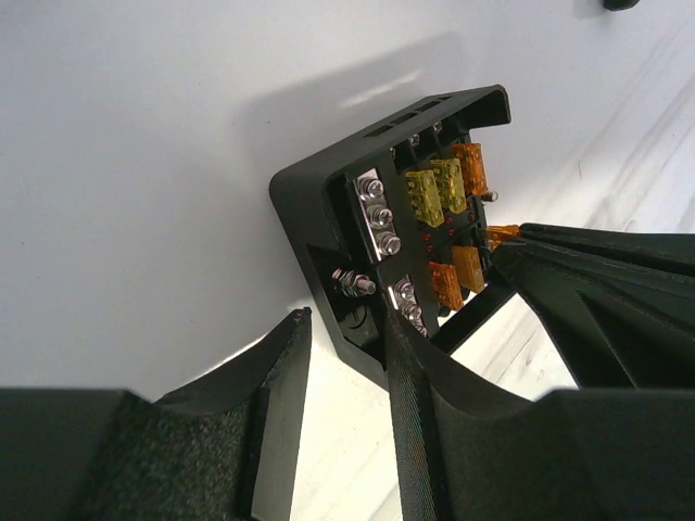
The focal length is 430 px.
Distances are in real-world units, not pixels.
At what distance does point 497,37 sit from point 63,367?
211mm

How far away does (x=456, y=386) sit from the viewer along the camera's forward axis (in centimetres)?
8.0

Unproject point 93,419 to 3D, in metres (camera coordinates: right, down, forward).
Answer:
(-0.020, 0.012, 0.033)

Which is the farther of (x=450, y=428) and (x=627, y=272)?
(x=627, y=272)

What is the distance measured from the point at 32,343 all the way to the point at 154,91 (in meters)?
0.074

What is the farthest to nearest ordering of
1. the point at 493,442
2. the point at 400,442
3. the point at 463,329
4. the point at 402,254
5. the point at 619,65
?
the point at 619,65
the point at 463,329
the point at 402,254
the point at 400,442
the point at 493,442

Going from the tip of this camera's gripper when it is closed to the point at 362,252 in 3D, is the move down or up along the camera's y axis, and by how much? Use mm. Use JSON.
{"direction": "up", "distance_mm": 21}

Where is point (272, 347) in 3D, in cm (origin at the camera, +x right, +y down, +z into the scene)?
(-1.9, 2.1, 10.5)

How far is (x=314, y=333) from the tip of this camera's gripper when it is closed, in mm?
18

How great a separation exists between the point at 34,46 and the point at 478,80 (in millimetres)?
164

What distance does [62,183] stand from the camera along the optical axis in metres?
0.106

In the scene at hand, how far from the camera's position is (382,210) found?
5.40 inches

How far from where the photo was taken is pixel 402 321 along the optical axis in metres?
0.128

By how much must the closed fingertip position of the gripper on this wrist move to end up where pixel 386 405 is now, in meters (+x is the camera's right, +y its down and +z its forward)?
(0.024, 0.048, 0.047)

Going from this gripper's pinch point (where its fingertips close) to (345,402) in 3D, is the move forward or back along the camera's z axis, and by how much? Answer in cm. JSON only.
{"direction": "forward", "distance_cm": 3.1}

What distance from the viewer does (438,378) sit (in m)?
0.085

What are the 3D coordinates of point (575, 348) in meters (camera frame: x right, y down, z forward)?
(0.078, 0.030, 0.145)

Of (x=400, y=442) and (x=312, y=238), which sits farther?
(x=312, y=238)

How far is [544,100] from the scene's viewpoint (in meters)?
0.224

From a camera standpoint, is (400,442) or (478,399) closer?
(478,399)

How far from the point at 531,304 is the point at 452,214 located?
44 millimetres

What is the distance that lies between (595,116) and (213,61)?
0.780ft

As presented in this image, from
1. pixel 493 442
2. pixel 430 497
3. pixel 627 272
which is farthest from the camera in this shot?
pixel 627 272

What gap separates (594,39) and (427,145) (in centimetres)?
17.2

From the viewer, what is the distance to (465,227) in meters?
0.166

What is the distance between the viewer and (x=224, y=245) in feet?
0.443

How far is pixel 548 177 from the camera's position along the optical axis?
0.241 m
